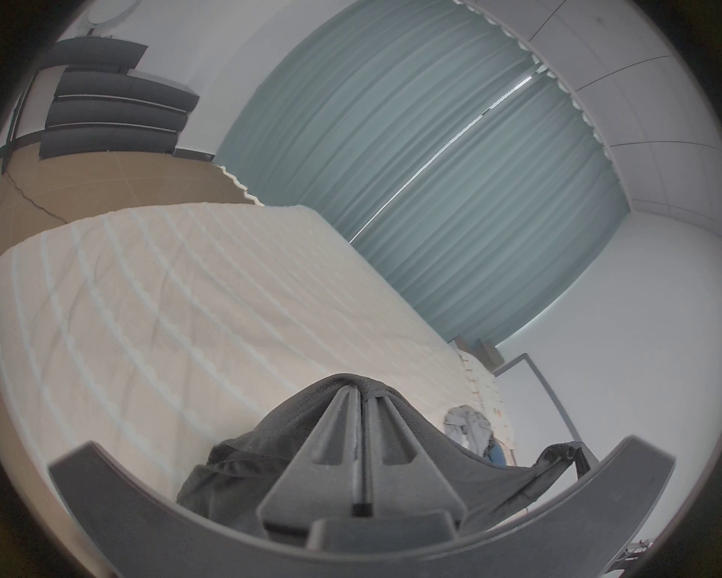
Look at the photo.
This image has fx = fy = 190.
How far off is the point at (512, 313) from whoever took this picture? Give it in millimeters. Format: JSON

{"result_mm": 1521}

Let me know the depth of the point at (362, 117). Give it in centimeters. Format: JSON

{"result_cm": 117.4}

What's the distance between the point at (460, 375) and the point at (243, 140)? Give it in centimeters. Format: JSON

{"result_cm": 260.5}

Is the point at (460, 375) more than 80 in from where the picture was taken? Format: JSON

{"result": false}

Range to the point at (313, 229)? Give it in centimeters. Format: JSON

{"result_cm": 98.4}

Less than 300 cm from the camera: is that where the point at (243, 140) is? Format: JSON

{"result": true}

